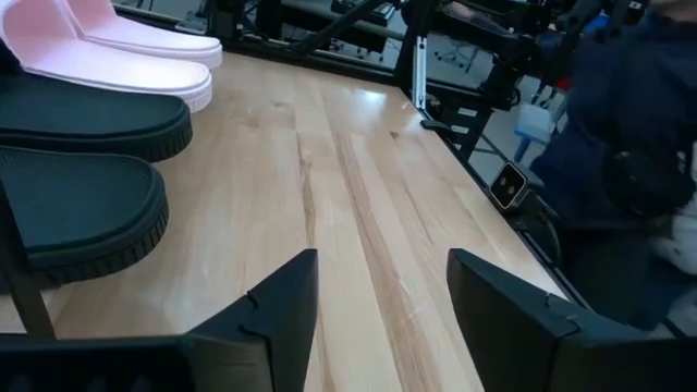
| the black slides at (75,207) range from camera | 15.5 cm. |
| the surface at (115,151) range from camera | 20.9 cm. |
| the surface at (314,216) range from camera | 30.1 cm. |
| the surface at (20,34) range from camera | 24.9 cm. |
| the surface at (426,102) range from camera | 64.8 cm. |
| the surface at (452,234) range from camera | 33.2 cm. |
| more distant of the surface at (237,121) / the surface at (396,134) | The surface at (396,134). |
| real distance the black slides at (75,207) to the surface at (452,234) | 28.3 cm. |
